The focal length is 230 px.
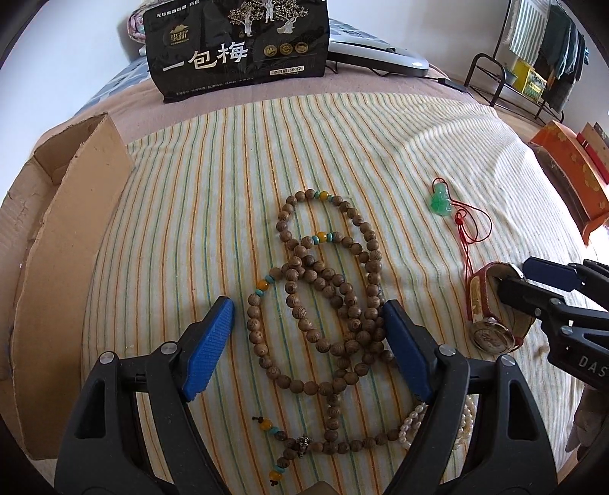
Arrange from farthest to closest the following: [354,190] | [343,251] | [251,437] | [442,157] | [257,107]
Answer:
[257,107]
[442,157]
[354,190]
[343,251]
[251,437]

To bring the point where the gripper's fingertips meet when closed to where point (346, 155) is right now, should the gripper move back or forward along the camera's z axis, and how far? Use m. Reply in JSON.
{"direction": "forward", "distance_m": 0.040}

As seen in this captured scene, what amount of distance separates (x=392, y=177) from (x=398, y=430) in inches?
6.43

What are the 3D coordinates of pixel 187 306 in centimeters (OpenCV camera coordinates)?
(-6.4, 3.5, 11.1)

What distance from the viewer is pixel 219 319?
92 mm

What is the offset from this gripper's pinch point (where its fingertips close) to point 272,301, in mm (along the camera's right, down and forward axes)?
(-17, -4, -15)

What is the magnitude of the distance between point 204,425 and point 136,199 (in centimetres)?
16.3

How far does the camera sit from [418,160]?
6.82 inches

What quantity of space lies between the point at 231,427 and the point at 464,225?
0.629 ft

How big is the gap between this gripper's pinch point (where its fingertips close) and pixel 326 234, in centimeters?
4.0

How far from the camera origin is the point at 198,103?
22.9 cm

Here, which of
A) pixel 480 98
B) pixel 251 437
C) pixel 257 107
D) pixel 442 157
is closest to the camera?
pixel 251 437

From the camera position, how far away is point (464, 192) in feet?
0.525

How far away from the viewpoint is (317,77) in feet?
0.883

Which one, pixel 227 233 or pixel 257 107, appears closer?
pixel 227 233

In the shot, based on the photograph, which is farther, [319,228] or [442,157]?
[442,157]

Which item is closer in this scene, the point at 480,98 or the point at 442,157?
the point at 442,157

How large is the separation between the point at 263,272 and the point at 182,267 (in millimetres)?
49

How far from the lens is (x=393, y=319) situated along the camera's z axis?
9.7 cm

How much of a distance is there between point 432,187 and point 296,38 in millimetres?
247

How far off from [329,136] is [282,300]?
0.139 meters

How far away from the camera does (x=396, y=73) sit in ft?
0.950

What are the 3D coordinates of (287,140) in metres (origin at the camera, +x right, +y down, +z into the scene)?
(-0.015, -0.081, 0.179)

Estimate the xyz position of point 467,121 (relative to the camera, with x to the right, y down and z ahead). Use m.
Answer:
(0.216, -0.159, 0.227)

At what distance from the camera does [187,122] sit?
19.5 centimetres

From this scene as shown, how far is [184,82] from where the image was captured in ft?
0.730

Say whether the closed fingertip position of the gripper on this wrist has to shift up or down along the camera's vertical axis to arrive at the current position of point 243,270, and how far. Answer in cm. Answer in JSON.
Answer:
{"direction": "up", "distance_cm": 1.8}
